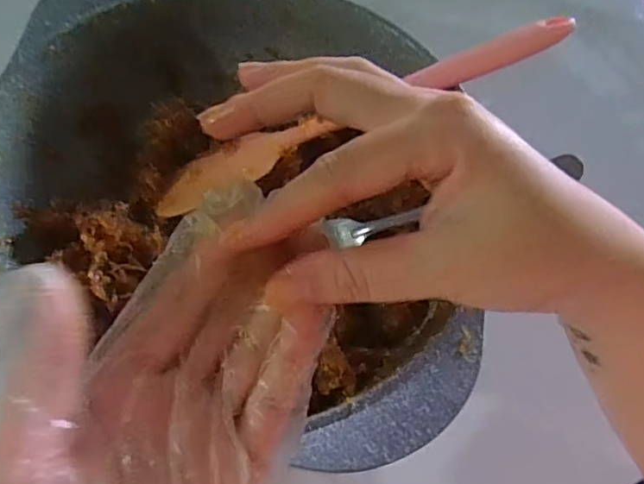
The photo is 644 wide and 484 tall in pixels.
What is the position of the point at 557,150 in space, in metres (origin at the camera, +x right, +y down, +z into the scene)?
(0.190, -0.074, 0.461)

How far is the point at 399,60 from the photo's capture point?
1.201 feet

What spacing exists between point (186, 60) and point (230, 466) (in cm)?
30.4

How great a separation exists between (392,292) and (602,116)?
1.116 ft

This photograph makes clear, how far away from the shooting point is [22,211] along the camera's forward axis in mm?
339

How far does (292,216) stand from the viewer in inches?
7.38

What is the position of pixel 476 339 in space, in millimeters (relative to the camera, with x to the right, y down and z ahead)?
(71, 45, 262)

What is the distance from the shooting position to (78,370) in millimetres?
175

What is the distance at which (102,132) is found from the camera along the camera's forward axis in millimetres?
397

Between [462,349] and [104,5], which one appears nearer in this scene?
[462,349]

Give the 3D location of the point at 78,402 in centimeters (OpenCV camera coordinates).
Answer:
(-7.4, 4.9, 17.2)

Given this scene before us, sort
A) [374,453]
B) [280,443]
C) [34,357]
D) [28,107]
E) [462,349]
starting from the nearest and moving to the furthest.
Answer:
[34,357]
[280,443]
[374,453]
[462,349]
[28,107]

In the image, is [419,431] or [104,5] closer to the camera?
[419,431]

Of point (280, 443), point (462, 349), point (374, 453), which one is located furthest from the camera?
point (462, 349)

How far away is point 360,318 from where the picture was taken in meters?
0.313

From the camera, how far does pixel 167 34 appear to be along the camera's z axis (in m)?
0.385

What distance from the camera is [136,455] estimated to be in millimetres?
174

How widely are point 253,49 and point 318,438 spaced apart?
0.277m

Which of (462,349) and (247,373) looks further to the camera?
(462,349)

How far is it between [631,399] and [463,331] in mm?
74

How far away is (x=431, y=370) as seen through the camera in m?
0.258

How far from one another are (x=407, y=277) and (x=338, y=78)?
0.076m

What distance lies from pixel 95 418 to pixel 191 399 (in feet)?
0.100
